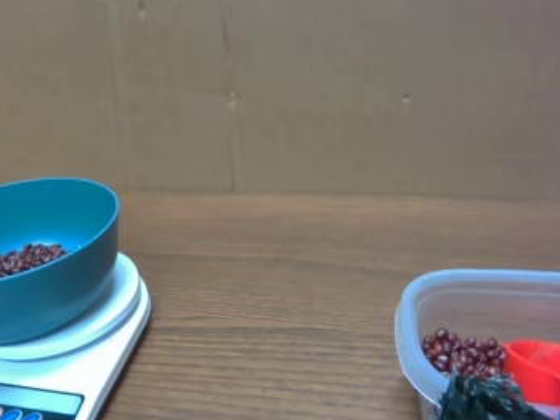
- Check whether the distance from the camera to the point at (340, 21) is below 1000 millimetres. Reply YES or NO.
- YES.
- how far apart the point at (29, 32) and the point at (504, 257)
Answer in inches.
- Around 22.7 inches, point to point.
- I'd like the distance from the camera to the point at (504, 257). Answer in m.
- Looks like 0.498 metres.
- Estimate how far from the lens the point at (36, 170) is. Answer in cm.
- It's roughly 68.4 centimetres from the lens.
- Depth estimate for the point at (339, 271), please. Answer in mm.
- The camera is 482 millimetres from the point at (339, 271).
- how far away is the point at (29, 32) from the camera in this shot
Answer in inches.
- About 23.7 inches from the camera.
